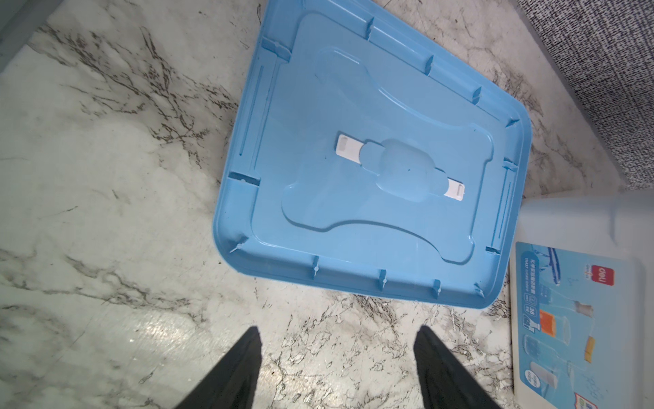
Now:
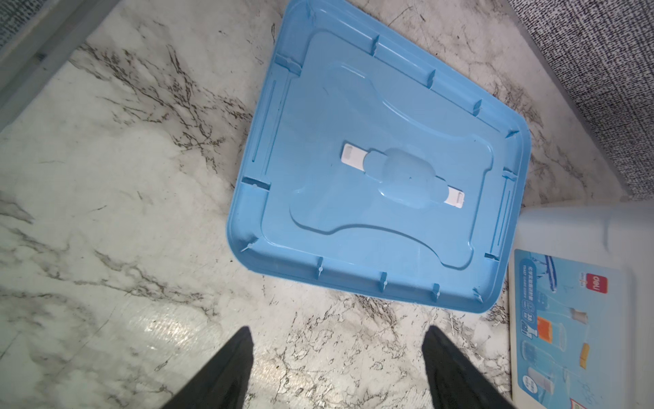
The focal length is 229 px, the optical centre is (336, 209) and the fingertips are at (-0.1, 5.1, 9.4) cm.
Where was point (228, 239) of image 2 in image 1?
[215, 239]
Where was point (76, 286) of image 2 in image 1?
[46, 296]
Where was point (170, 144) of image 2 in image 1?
[148, 137]
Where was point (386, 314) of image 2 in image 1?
[386, 313]
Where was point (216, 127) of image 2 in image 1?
[199, 118]
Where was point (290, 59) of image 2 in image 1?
[278, 43]
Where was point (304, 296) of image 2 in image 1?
[299, 297]
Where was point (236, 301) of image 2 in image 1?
[226, 305]
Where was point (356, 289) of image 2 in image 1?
[354, 288]
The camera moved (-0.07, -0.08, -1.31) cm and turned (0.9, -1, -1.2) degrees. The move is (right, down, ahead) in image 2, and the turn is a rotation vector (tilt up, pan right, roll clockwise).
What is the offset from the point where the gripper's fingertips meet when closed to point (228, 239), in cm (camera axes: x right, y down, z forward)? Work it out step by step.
Same point in image 1: (215, 239)
Lens distortion: small, but non-square pixels can throw off triangulation
Estimated depth ≈ 18.8 cm
Right of the camera ≈ -8.9 cm
Down from the camera ≈ 2.3 cm
Offset = (right, down, depth) − fingertips = (-8.9, 2.3, 18.8) − (-0.1, 5.1, 9.4) = (-8.8, -2.8, 9.4) cm
If I closed now, would that point be between the fingertips? no
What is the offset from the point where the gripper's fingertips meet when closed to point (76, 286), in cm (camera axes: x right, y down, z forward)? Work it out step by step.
Same point in image 1: (46, 296)
Lens distortion: small
Corrected for the turn = (46, 296) rotated by (-0.9, 1, 1.2) degrees = (53, 292)
Parallax in x = 53 − 76 = -23 px
Pixels from centre = 53 − 336 = -283 px
Depth = (focal length × move right − pixels from centre × move ahead) / parallax = (229 × (-0.07) − (-283) × (-1.31)) / (-23) = (-16.03 − 370.73) / (-23) = -386.76 / (-23) = 16.8 cm
Right of the camera ≈ -19.1 cm
Down from the camera ≈ 5.2 cm
Offset = (right, down, depth) − fingertips = (-19.1, 5.2, 16.8) − (-0.1, 5.1, 9.4) = (-19.0, 0.1, 7.4) cm
If I closed now, would that point be between the fingertips? no
